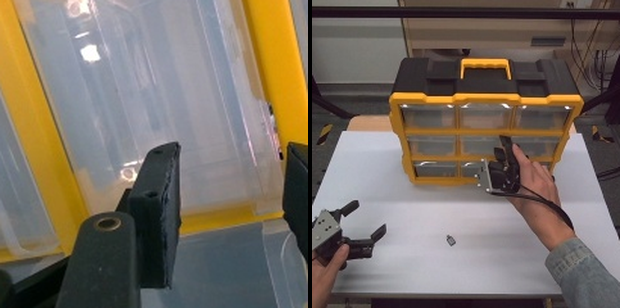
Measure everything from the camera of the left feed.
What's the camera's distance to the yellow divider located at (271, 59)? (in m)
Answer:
It's about 0.10 metres away.
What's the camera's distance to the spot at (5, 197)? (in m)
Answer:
It's about 0.12 metres away.
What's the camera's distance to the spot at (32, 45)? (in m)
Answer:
It's about 0.13 metres away.
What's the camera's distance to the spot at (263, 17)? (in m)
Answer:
It's about 0.09 metres away.
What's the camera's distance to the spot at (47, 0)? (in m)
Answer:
It's about 0.13 metres away.
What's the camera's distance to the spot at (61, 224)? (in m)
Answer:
It's about 0.12 metres away.
